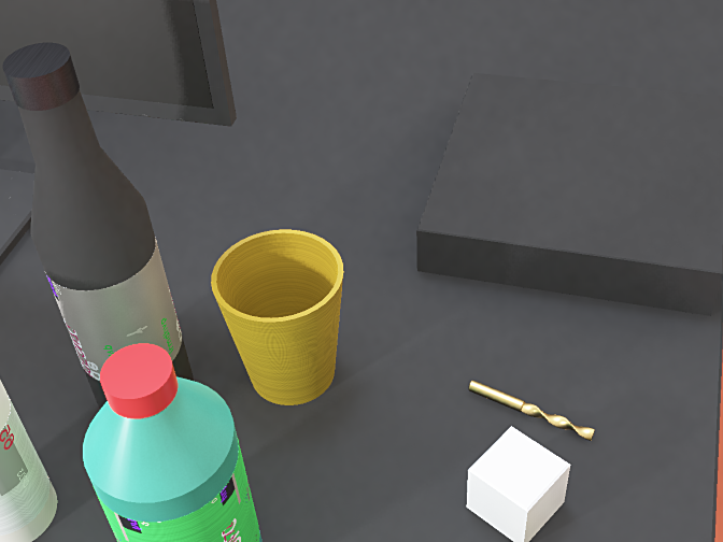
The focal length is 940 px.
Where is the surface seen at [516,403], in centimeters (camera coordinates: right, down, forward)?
(8.9, 7.6, 54.3)

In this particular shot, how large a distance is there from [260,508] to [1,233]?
0.307 meters

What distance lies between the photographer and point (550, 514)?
49.3 centimetres

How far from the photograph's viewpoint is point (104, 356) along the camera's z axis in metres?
0.508

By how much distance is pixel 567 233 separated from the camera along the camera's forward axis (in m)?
0.599

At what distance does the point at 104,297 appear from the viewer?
1.566 feet

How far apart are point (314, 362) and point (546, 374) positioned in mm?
141

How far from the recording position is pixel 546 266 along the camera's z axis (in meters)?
0.601

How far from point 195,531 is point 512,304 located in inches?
10.84

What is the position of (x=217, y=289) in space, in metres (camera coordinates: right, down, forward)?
(-0.079, 0.010, 0.512)

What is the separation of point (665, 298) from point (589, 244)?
0.058 m

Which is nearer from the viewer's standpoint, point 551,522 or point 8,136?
point 551,522

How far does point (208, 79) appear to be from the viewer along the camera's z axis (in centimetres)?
50.3

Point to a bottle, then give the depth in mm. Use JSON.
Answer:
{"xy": [167, 455], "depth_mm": 391}

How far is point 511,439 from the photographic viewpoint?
1.607 ft

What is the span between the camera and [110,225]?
0.457m

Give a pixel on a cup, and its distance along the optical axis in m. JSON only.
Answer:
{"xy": [282, 289], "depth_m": 0.567}

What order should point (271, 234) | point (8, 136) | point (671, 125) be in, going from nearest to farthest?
1. point (271, 234)
2. point (671, 125)
3. point (8, 136)

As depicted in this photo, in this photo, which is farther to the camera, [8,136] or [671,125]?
[8,136]
